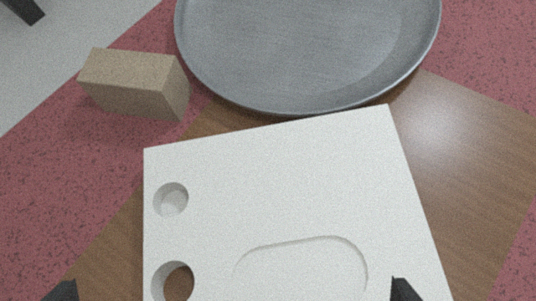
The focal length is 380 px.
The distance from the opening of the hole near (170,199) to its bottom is 19 mm.
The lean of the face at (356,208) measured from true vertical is 90°.
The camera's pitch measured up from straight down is 26°.
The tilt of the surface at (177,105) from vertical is 0°.
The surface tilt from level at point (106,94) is 90°.
